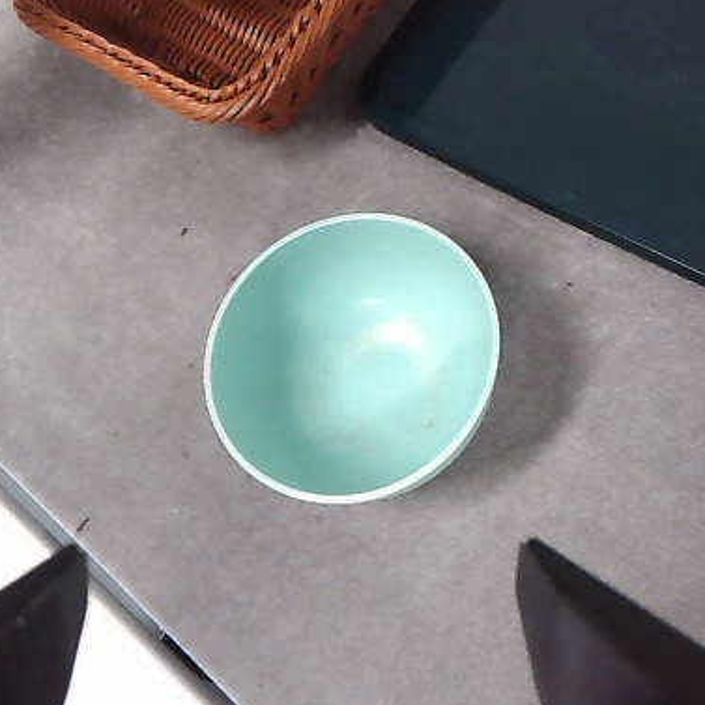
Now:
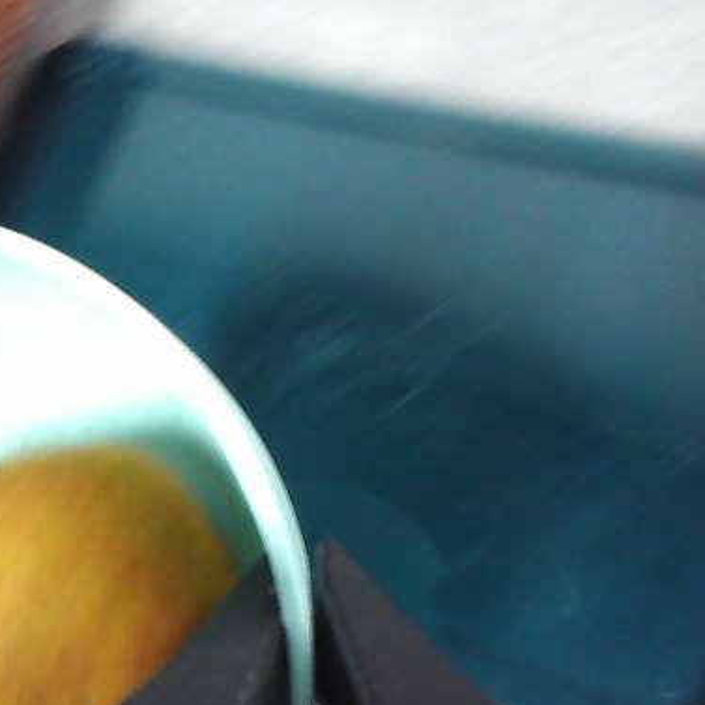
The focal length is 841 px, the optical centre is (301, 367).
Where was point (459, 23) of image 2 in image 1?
out of view
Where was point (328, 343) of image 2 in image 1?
[679, 70]
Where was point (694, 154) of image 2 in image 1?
out of view
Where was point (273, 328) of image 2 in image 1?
[642, 57]
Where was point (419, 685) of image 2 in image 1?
on the gripper
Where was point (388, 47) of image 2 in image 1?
out of view
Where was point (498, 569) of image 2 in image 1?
out of view
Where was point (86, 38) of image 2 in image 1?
out of view
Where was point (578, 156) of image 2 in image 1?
out of view
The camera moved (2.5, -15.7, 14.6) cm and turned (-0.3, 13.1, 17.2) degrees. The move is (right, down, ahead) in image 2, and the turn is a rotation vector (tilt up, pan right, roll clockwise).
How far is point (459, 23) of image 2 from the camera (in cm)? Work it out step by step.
Same point in image 1: out of view, so can't triangulate
Depth ≈ 27.1 cm
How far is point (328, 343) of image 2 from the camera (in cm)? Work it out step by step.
Same point in image 1: (679, 70)
Lens distortion: small
With the camera's turn undone = (679, 70) rotated by (0.3, -13.1, -17.2) degrees = (373, 18)
Shift in y = 18 − 343 = -325 px
Pixels from centre = 18 − 367 = -349 px
Depth = (focal length × move down − pixels from centre × move ahead) ÷ shift = (841 × (-15.7) − (-349) × 14.6) ÷ (-325) = (-13203.7 − (-5095.4)) ÷ (-325) = -8108.3 ÷ (-325) = 24.9 cm
